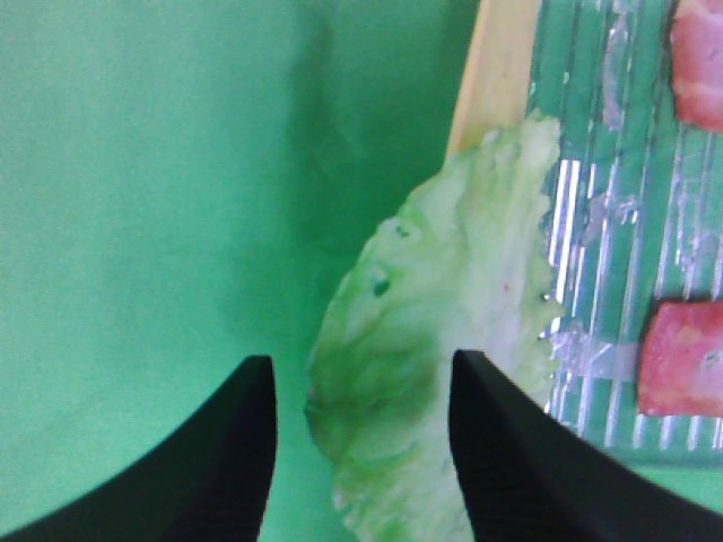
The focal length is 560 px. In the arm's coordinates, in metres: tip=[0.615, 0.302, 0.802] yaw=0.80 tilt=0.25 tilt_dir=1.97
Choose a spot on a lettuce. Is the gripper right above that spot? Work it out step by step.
Lettuce: at (452, 294)
Going straight down, the gripper lands at: (358, 392)
Error right in the picture ~ 0.022 m
Error up in the picture ~ 0.021 m
Picture right, in the arm's axes = (cos(yaw), sin(yaw)) = (cos(0.80), sin(0.80)) = (0.697, 0.717)
Picture up, in the arm's axes = (-sin(yaw), cos(yaw)) = (-0.717, 0.697)
Move = error right * picture right + error up * picture up = 0.022 * (0.697, 0.717) + 0.021 * (-0.717, 0.697) = (0.000, 0.030) m
Target = tip + move = (0.615, 0.302) + (0.000, 0.030) = (0.615, 0.332) m
Length of the move = sqrt(0.000**2 + 0.030**2) = 0.030 m
Lined up (within 0.02 m)? 0.030 >= 0.02, so no
